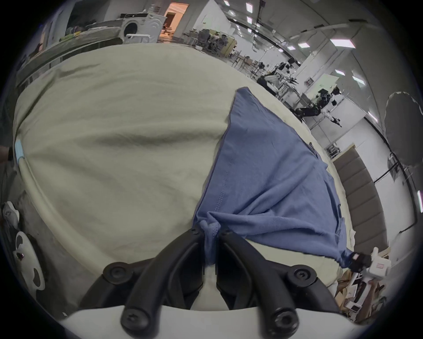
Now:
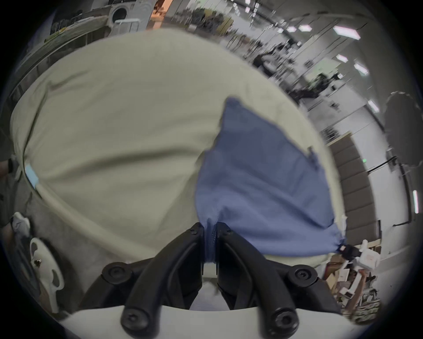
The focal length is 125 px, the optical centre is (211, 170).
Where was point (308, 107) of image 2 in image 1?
[311, 126]
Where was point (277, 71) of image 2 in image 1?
[279, 92]
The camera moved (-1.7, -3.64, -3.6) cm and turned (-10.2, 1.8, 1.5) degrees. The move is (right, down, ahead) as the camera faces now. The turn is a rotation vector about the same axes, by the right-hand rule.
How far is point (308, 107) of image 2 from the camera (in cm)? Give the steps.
In image 1: (311, 126)
Lens distortion: too large to triangulate
Estimated depth ≈ 256.7 cm
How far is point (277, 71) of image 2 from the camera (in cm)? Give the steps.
In image 1: (279, 92)
Lens distortion: too large to triangulate
Estimated depth ≈ 278.8 cm
